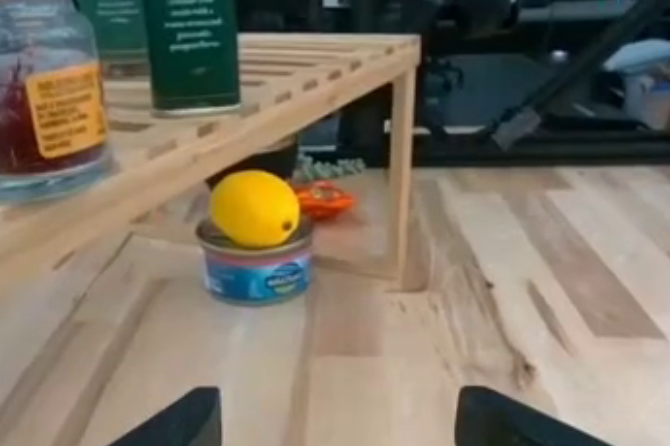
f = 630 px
Query: Please find the distance between the can seen at (255, 276) and the gripper's fingertips. (in cm) Format: JSON
Result: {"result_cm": 32.7}
Query: Which do the jaws come closer to, the jar seen at (10, 74) or the lemon seen at (255, 208)? Format: JSON
Result: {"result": "jar"}
